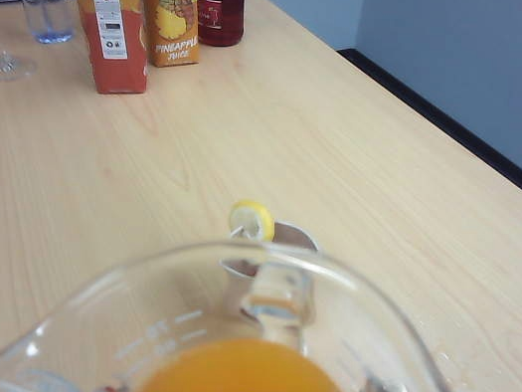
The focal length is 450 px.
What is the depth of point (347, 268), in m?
0.458
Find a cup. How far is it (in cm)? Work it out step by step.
Position in the image: (46, 8)
Edges: (25, 14), (66, 5)
Apparent size = sqrt((66 - 25)^2 + (14 - 5)^2) = 42 px
Actual size ≈ 6.4 cm
Depth = focal length * actual size / apparent size = 450 * 6.4 / 42 = 68.6 cm
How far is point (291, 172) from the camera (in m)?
0.562
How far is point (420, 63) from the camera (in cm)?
222.4
